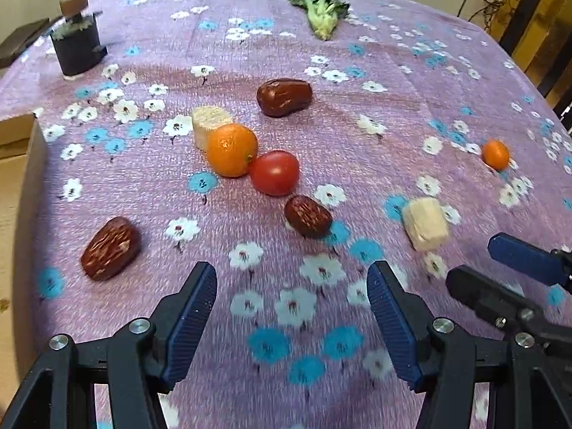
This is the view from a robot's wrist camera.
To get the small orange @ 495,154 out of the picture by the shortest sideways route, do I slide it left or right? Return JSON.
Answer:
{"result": "right"}
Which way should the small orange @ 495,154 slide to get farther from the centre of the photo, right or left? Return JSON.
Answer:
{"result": "right"}
